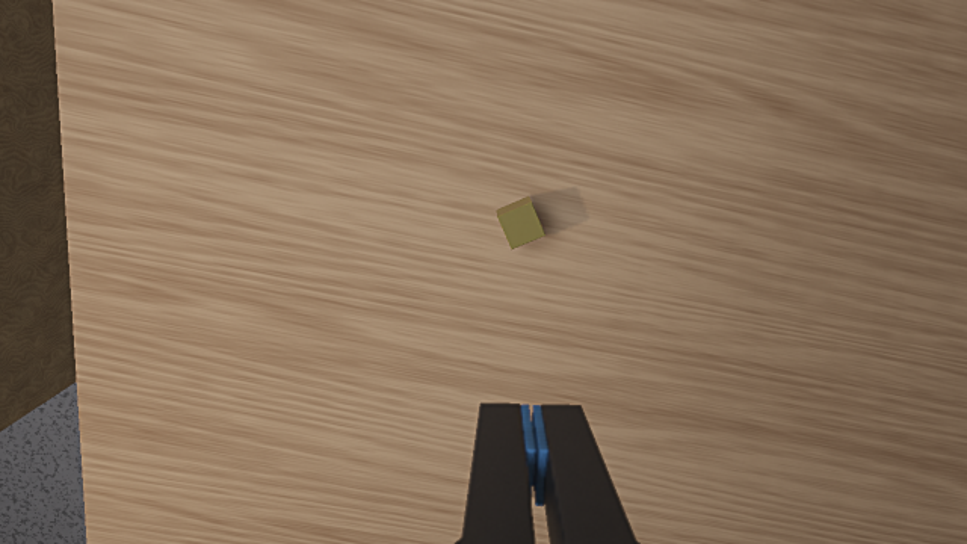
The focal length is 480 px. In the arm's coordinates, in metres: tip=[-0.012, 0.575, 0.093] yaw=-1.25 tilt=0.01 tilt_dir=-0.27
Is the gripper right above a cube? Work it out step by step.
Cube: at (520, 222)
Going straight down, the gripper lands at: (501, 225)
Offset right in the picture ≈ 0.011 m
Offset up in the picture ≈ 0.002 m
Picture right, in the arm's axes = (cos(yaw), sin(yaw)) = (cos(-1.25), sin(-1.25)) = (0.315, -0.949)
Picture up, in the arm's axes = (-sin(yaw), cos(yaw)) = (0.949, 0.315)
Move = offset right * picture right + offset up * picture up = 0.011 * (0.315, -0.949) + 0.002 * (0.949, 0.315) = (0.005, -0.010) m
Target = tip + move = (-0.012, 0.575) + (0.005, -0.010) = (-0.007, 0.565) m
Distance to move = sqrt(0.005^2 + (-0.010)^2) = 0.011 m
Lined up (within 0.02 m)? 0.011 < 0.02, so yes
